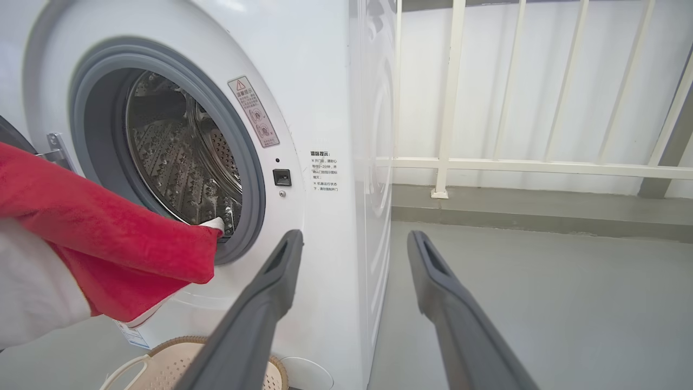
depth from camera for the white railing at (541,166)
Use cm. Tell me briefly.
The camera is 106.0 cm from the white railing at (541,166).
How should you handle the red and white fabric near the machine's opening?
Grip it firmly and keep it clear of the door hinge so it doesn't snag.
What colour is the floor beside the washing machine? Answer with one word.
Grey
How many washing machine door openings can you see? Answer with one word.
One
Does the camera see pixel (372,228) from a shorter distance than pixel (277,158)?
no
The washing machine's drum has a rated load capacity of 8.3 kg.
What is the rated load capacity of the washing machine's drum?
The drum's rated load capacity is 8.3 kg.
